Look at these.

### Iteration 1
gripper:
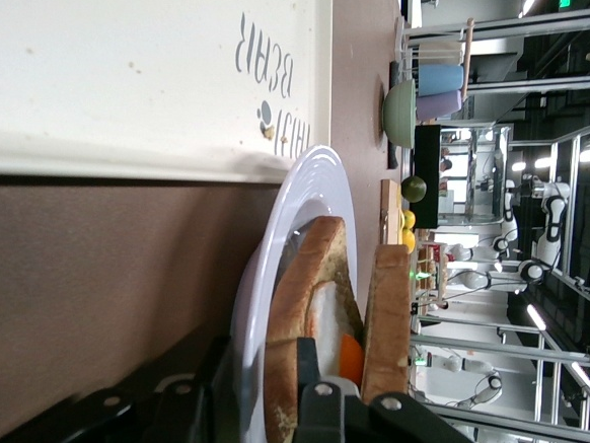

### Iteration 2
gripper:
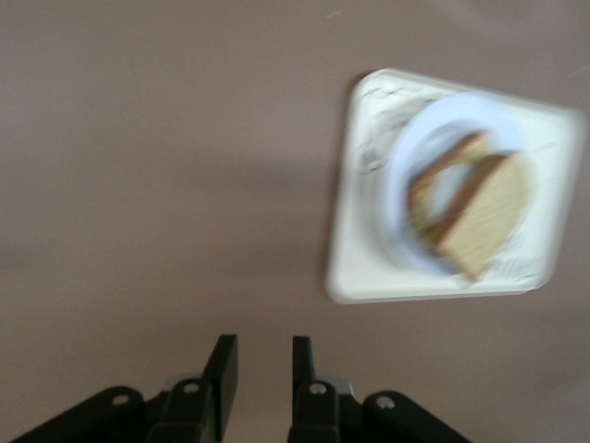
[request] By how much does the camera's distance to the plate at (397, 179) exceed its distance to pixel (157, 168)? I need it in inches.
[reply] The plate at (397, 179) is 4.2 in farther back.
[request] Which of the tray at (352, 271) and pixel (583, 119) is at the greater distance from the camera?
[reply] Pixel (583, 119), by depth.
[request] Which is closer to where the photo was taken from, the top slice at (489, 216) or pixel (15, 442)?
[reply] That's pixel (15, 442).
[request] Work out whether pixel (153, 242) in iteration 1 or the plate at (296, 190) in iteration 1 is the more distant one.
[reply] The plate at (296, 190) in iteration 1 is deeper.
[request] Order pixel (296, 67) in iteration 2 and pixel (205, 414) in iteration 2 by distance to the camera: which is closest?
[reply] Pixel (205, 414) in iteration 2 is closest.
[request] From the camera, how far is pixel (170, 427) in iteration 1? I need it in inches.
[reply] 3.6 in from the camera.
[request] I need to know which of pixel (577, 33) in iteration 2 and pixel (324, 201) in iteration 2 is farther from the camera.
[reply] That would be pixel (577, 33) in iteration 2.
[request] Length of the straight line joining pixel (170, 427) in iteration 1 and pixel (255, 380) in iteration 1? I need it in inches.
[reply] Just about 2.2 in.
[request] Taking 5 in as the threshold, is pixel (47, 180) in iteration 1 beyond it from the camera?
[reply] No.
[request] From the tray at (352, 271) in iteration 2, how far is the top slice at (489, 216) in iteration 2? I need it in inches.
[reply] 7.3 in or so.
